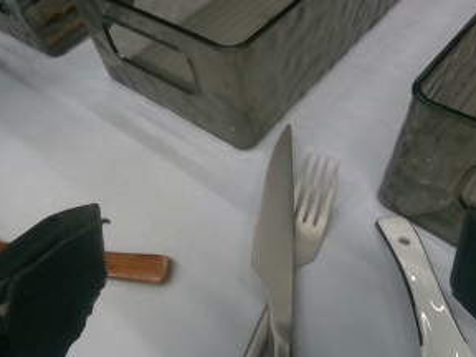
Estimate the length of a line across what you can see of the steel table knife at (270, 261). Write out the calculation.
Actual size ≈ 1.9 cm
Edges: (253, 261), (291, 261)
Apparent size = 291 - 253 = 38 px
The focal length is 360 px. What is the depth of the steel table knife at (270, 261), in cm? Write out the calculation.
Distance from the camera = focal length × actual size / apparent size = 360 × 1.9 / 38 = 18.0 cm
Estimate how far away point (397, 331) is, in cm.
16.5
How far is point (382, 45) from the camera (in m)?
0.280
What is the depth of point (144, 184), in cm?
22.8
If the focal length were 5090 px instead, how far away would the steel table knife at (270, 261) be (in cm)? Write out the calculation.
Distance from the camera = focal length × actual size / apparent size = 5090 × 1.9 / 38 = 254.5 cm
